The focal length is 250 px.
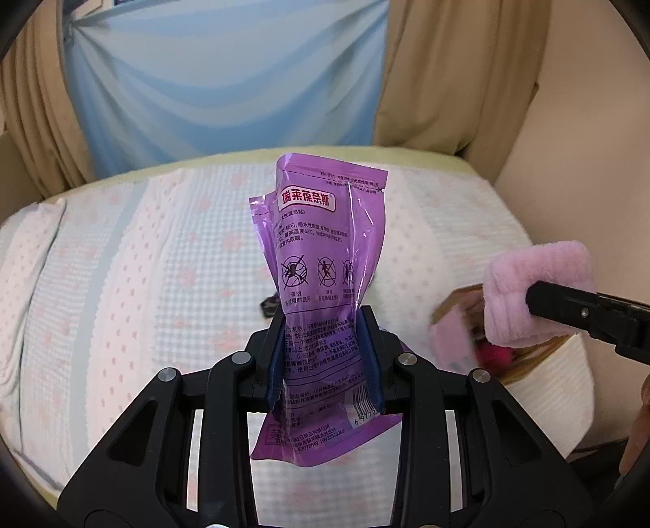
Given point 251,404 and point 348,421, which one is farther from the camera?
point 348,421

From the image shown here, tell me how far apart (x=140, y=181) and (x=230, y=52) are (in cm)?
52.7

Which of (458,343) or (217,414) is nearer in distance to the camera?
(217,414)

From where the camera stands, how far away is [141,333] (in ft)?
1.193

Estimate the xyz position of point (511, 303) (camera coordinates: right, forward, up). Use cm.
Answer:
(11.2, 11.8, -3.3)

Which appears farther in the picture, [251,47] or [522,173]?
[522,173]

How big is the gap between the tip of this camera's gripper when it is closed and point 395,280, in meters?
0.379

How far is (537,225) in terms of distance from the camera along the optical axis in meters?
0.676

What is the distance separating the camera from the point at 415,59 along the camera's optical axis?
57.4 centimetres

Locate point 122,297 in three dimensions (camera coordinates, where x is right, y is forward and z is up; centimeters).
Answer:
(-43.2, 39.8, -10.6)

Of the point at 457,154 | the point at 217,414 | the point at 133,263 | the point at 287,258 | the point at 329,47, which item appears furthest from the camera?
the point at 457,154

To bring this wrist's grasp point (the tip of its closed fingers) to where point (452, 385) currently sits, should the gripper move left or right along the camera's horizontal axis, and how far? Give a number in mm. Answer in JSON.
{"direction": "right", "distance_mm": 42}

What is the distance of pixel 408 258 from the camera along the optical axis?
20.16 inches

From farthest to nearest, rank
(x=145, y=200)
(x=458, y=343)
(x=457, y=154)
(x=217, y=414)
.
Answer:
(x=457, y=154)
(x=145, y=200)
(x=458, y=343)
(x=217, y=414)

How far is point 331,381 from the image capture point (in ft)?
0.354

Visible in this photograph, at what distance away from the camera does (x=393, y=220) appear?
1.903 ft

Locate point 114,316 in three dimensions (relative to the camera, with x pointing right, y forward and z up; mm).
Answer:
(-437, 369, -142)

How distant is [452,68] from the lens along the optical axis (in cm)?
57.1

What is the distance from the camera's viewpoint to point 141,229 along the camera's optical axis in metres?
0.510

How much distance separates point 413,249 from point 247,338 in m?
0.384

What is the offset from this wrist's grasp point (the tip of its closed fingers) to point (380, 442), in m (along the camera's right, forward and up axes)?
(0.086, 0.166, -0.267)

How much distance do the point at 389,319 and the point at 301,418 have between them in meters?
0.367

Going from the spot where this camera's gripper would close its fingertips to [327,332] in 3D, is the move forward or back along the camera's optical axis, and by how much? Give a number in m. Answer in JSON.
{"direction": "back", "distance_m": 0.019}

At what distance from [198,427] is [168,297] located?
11.07 inches

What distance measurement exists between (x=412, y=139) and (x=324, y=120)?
1.134 feet

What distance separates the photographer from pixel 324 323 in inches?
4.35

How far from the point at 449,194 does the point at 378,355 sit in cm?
70.8
